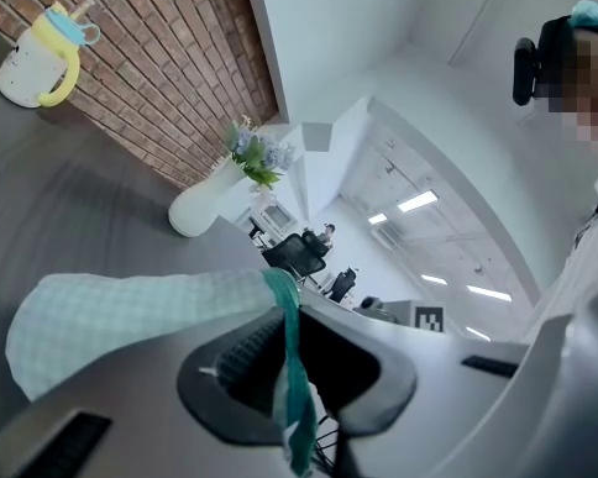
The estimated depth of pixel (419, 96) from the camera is 1157 mm.
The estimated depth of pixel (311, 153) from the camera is 1796 mm.
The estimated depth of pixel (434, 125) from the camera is 1153 mm.
